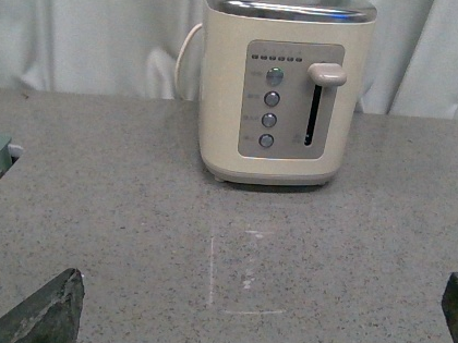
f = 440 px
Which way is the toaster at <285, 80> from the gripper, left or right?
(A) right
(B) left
(A) right

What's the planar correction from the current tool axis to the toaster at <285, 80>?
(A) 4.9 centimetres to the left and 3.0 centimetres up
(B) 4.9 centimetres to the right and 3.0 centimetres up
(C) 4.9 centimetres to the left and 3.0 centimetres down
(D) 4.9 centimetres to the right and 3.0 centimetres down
(D) 4.9 centimetres to the right and 3.0 centimetres down

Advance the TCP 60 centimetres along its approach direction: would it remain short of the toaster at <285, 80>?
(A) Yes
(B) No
(B) No

